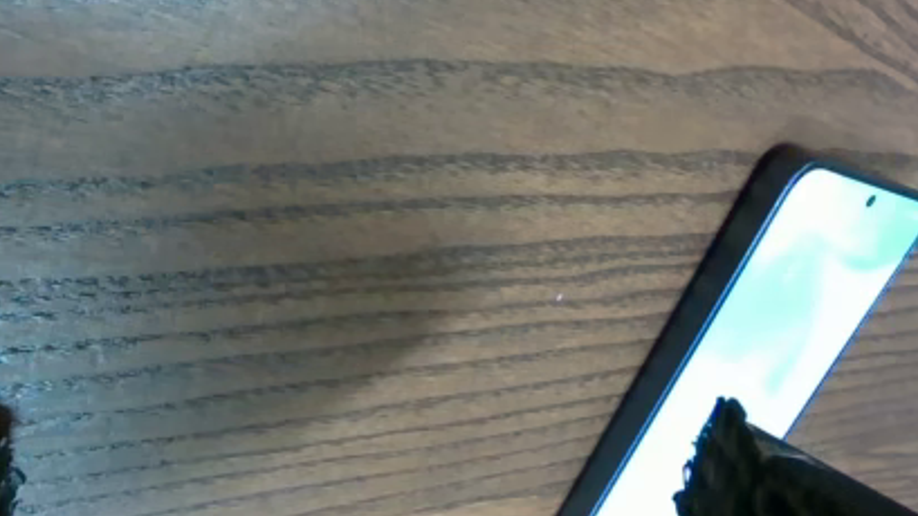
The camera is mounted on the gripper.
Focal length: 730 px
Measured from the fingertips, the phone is 5 inches away.
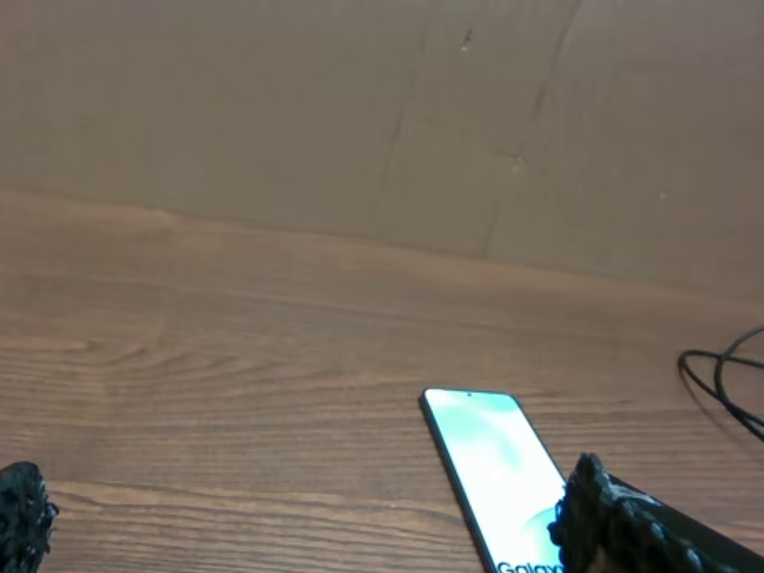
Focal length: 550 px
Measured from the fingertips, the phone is 11 inches away.
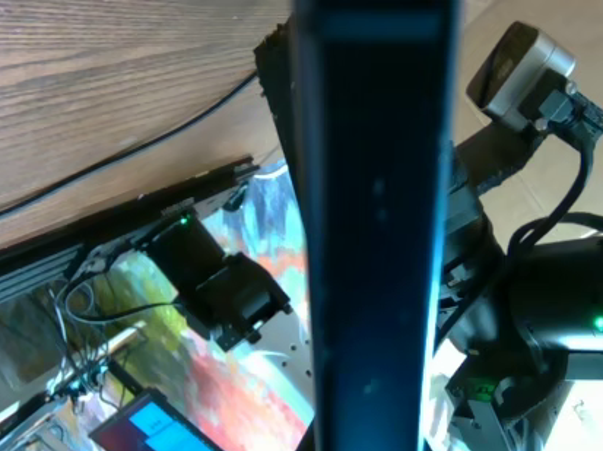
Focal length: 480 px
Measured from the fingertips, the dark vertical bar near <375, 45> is 3 inches away.
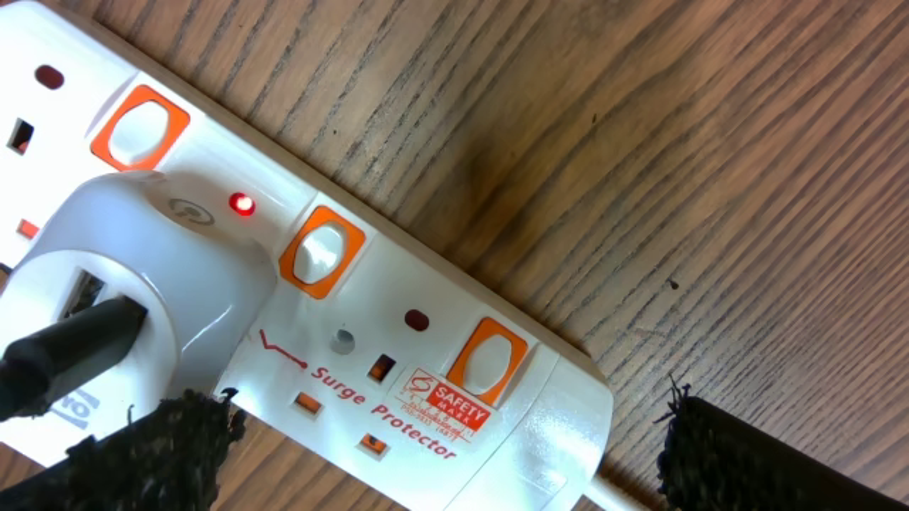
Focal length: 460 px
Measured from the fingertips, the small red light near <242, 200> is 3 inches away.
